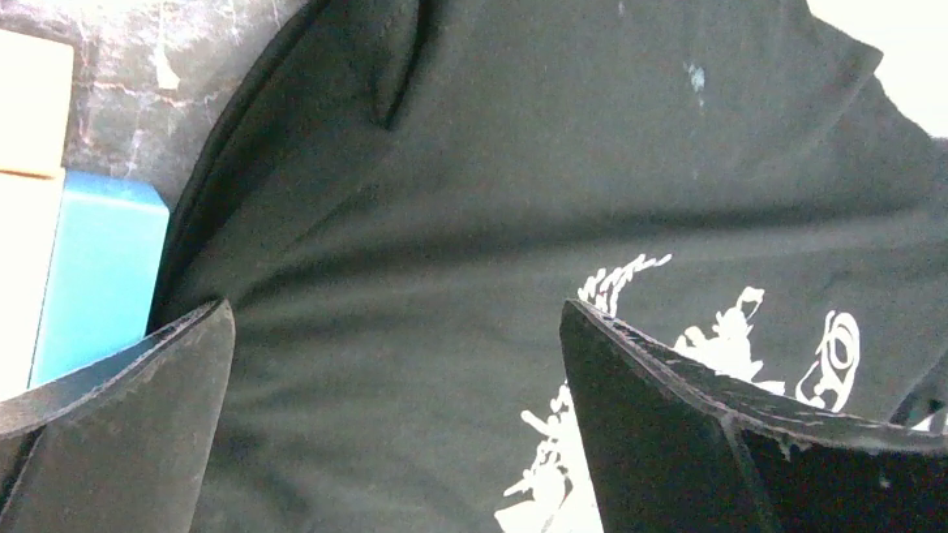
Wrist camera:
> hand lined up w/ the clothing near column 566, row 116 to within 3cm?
No.
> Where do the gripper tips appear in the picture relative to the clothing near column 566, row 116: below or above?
Below.
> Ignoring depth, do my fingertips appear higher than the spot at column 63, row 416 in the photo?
Yes.
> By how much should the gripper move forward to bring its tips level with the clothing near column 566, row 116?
0.079m.
